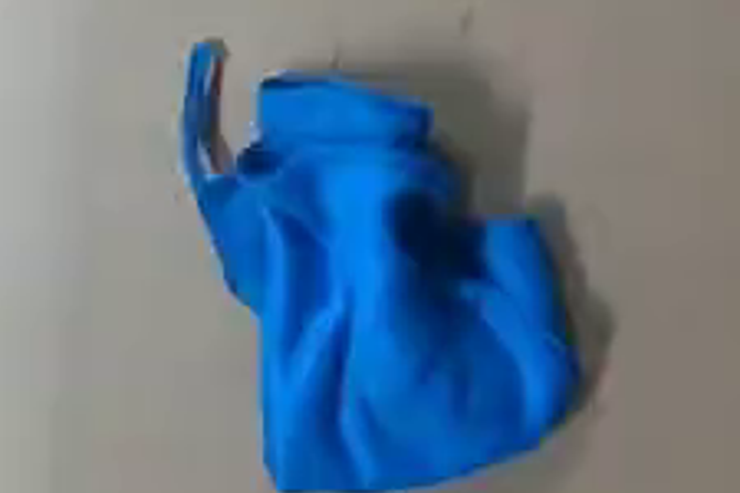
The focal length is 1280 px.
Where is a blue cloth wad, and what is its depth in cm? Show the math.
Location: (386, 330)
Opposite edges: (330, 72), (444, 480)
Size in the image = sqrt((444 - 330)^2 + (480 - 72)^2) = 424 px
Actual size: about 14.2 cm
Depth = focal length * actual size / size in the image = 1280 * 14.2 / 424 = 42.9 cm
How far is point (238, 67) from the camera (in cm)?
41.9
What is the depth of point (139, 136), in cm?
42.5
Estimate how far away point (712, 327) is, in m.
0.446
